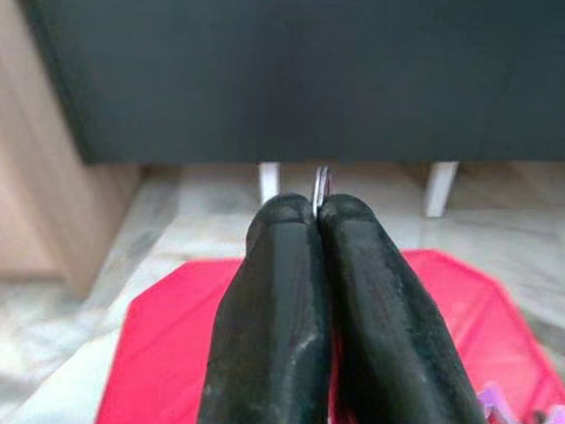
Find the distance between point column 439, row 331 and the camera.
5.9 centimetres
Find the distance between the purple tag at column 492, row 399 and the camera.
21.1 centimetres
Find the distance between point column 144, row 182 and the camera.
111.6 centimetres
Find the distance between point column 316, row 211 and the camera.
9.1 centimetres
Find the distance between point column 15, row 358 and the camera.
74.0 centimetres
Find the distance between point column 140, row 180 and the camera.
110.0 centimetres
